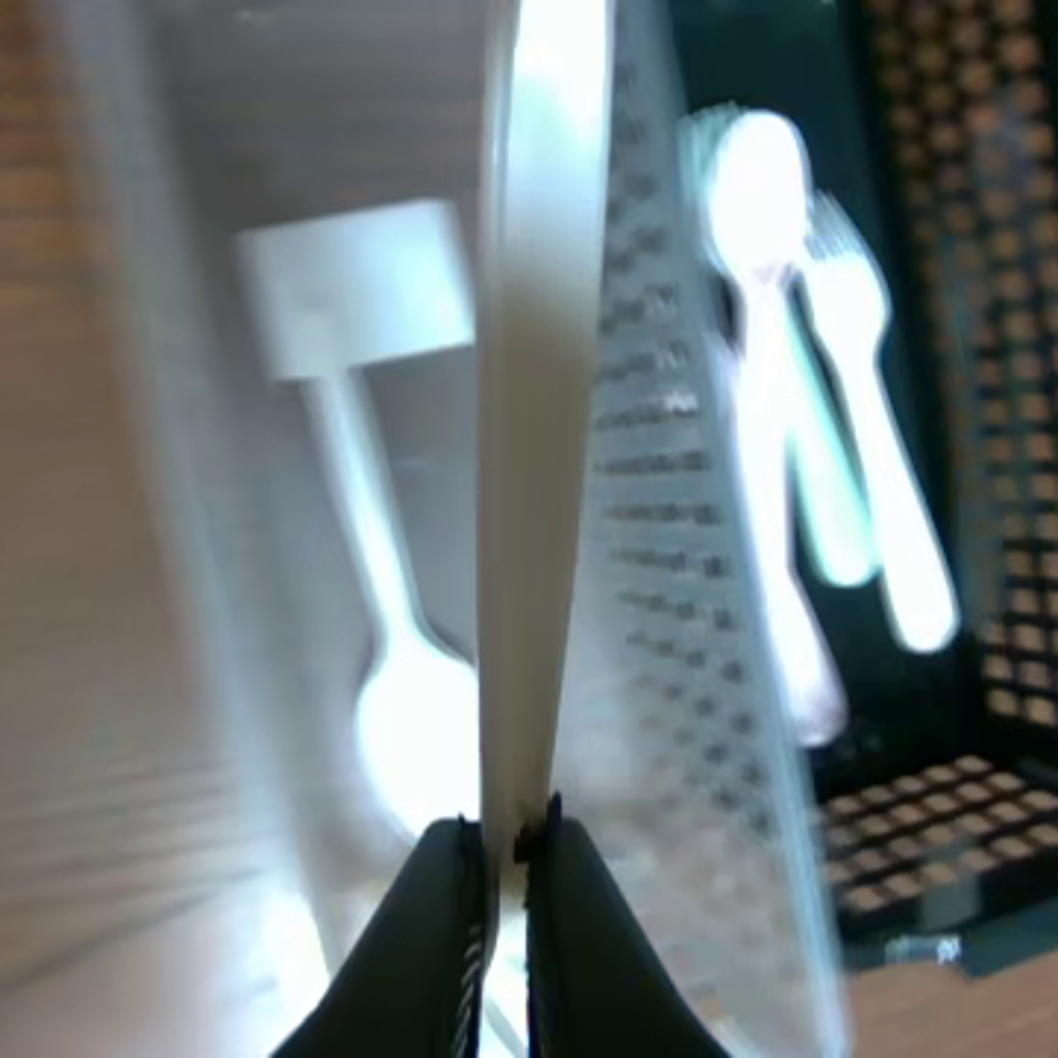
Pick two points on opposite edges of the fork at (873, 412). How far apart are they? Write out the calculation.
Actual size ≈ 15.8 cm
Endpoints: (823, 194), (928, 649)
Size in pixels = √((928 - 823)² + (649 - 194)²) = 467 px
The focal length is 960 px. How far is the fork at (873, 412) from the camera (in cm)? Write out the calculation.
Depth = focal length · actual size / size in pixels = 960 · 15.8 / 467 = 32.5 cm
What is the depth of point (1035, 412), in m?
0.283
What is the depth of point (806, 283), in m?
0.310
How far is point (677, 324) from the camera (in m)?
0.226
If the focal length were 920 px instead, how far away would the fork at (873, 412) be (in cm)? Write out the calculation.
Depth = focal length · actual size / size in pixels = 920 · 15.8 / 467 = 31.1 cm
